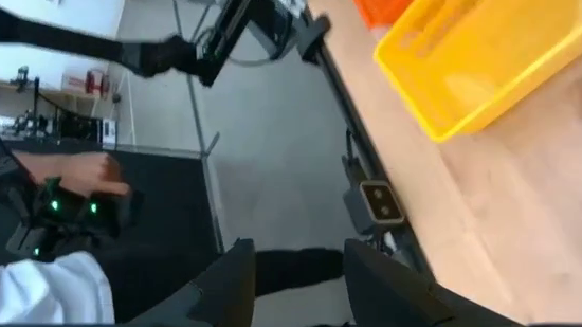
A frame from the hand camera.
(1) what's the in-plane offset to the yellow basket near 486,64 from the tool tip's line
Report lengths in inches. Return JSON. Use signs: + is right and down.
Solution: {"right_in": 6.6, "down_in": -2.3}
(2) Is the yellow basket near 486,64 still farther away than 4 inches along the line the tool tip is pointing? Return JSON.
Solution: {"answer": true}
